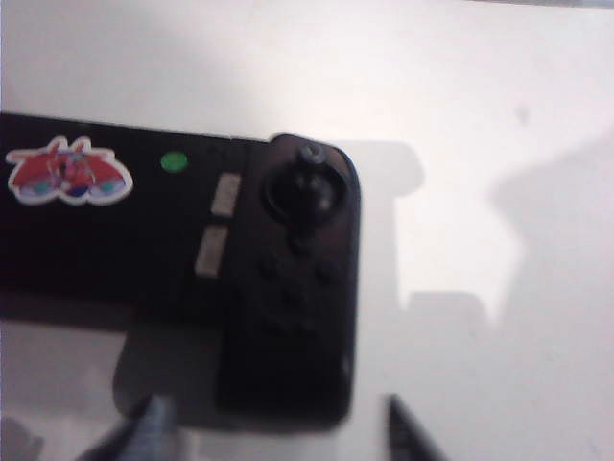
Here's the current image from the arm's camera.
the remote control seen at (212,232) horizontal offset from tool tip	29 mm left
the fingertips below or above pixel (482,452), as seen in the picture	above
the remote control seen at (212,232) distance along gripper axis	71 mm
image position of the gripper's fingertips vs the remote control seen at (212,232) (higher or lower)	lower
